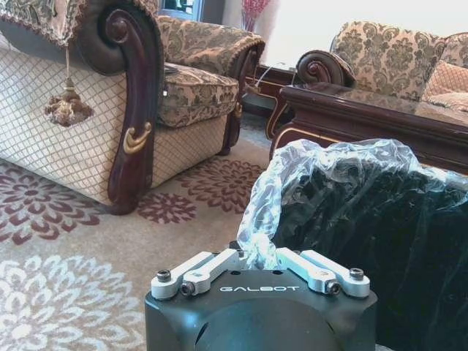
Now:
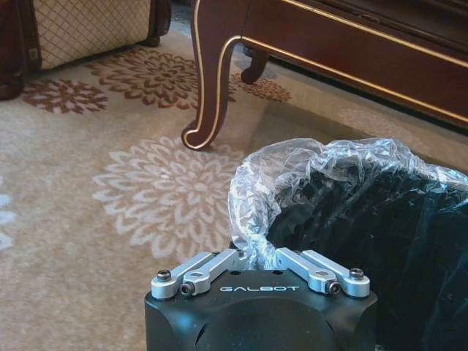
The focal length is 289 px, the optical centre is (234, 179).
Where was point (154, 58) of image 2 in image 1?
[227, 166]
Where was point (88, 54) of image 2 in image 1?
[180, 171]
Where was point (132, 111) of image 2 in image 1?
[216, 218]
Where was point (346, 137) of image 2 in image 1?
hidden
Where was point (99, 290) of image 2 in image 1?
out of view
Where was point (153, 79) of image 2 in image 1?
[228, 186]
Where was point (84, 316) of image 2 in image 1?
out of view
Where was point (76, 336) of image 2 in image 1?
out of view
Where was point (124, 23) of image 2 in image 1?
[206, 144]
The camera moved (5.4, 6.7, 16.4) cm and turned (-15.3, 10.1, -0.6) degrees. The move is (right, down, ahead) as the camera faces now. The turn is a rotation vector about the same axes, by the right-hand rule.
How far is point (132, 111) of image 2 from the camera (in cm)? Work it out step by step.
Match in image 1: (216, 218)
Lens distortion: small
With the camera's turn undone = (216, 218) rotated by (15.3, -10.1, 0.6) degrees = (163, 140)
Disparity in x = 163 - 132 = 31 px
Pixels from centre = 163 - 234 = -71 px
Depth = (focal length * move right - pixels from centre * move ahead) / disparity = (289 * 5.4 - (-71) * 16.4) / 31 = (1560.6 - (-1164.4)) / 31 = 2725 / 31 = 87.9 cm
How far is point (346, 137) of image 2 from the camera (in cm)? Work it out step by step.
Match in image 1: hidden, so can't triangulate
Depth by eye ≈ 119.7 cm
